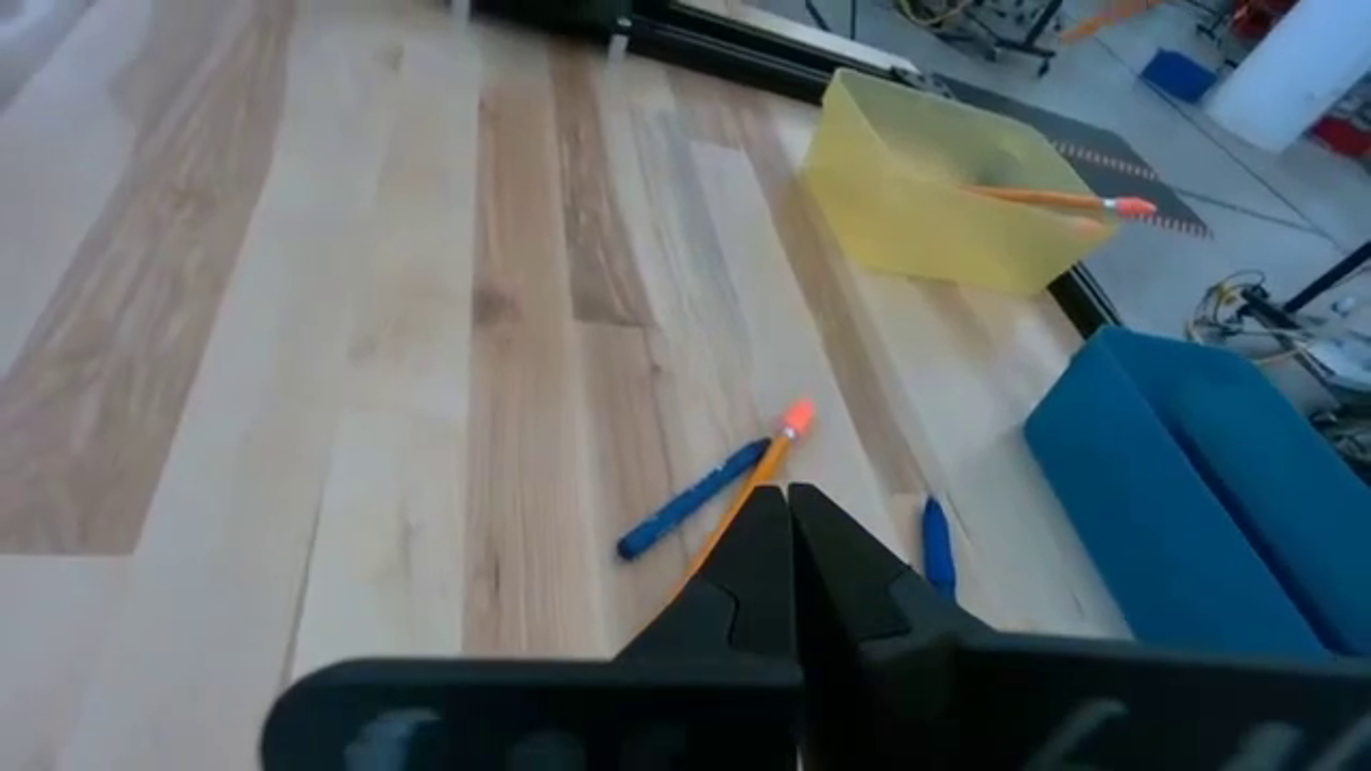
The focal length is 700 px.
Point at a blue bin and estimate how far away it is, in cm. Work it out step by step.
Position in the image: (1172, 71)
Edge pixels: (1152, 60), (1205, 92)
Apparent size = √((1205 - 1152)² + (92 - 60)²) = 62 px
Actual size ≈ 45.2 cm
Distance from the camera = focal length · actual size / apparent size = 700 · 45.2 / 62 = 510.3 cm
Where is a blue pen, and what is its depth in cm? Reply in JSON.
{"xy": [744, 459], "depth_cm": 28.2}
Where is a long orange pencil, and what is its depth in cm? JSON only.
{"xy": [797, 418], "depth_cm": 30.6}
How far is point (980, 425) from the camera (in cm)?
36.7
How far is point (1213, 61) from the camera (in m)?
5.253
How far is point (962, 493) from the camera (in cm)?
32.6
